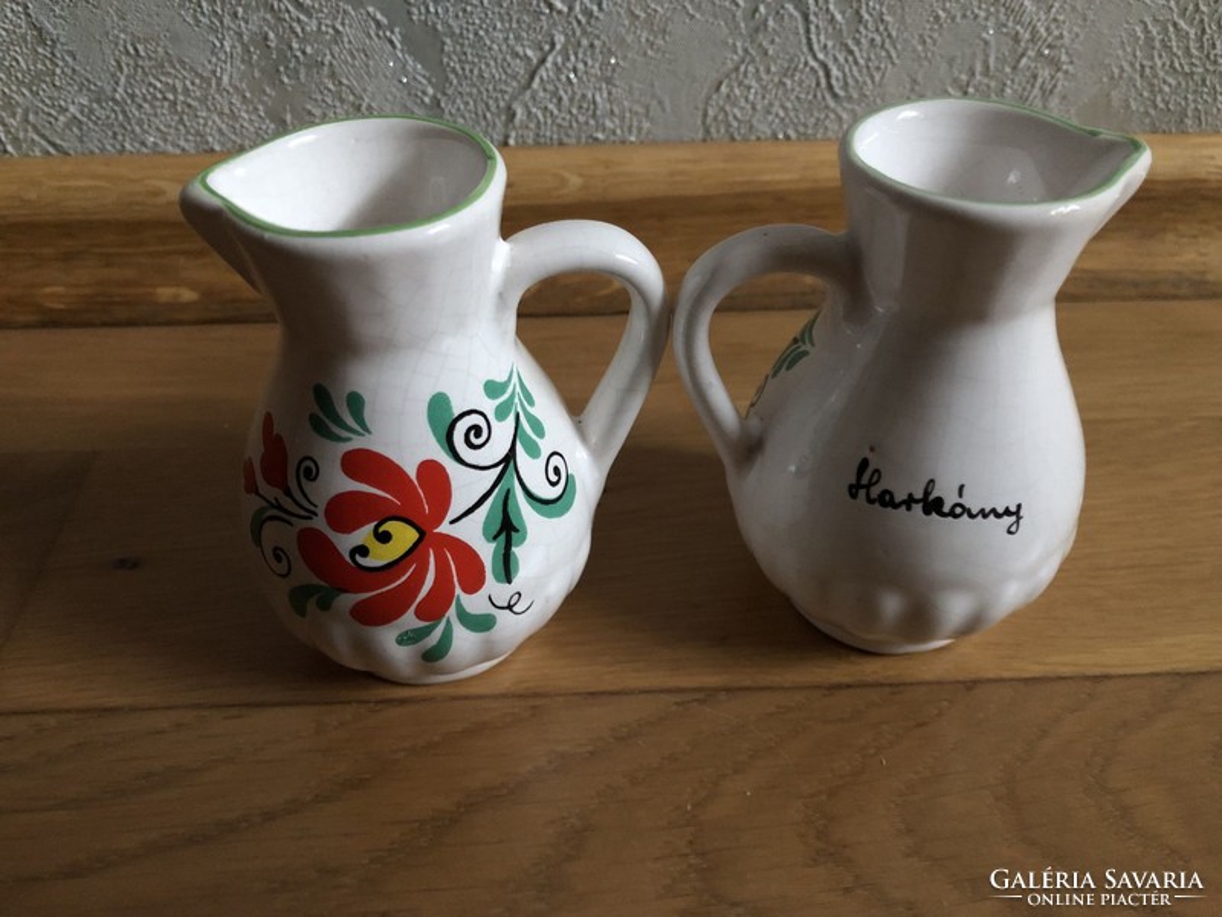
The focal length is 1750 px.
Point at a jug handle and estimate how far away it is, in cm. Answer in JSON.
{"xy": [636, 336], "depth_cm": 33.6}
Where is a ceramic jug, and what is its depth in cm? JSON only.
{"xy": [414, 392], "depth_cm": 30.8}
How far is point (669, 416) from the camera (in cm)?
43.2
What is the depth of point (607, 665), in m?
0.352
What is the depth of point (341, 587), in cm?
31.6
